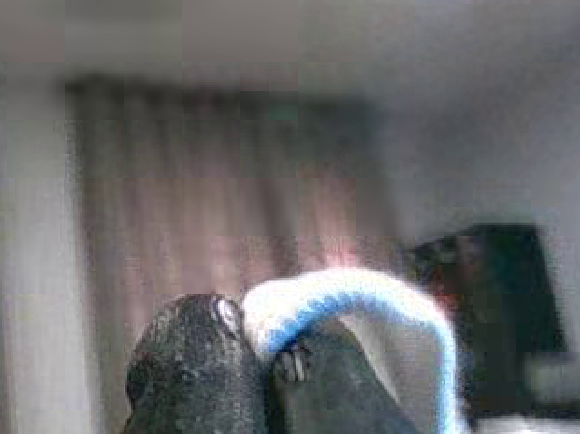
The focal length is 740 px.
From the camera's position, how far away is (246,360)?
7.4 centimetres

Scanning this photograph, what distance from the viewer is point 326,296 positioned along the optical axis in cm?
8.9

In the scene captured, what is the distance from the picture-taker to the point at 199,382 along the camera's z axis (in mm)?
69

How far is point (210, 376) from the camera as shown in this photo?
0.229ft

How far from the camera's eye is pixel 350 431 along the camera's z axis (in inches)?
2.64

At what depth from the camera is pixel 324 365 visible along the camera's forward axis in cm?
7.5
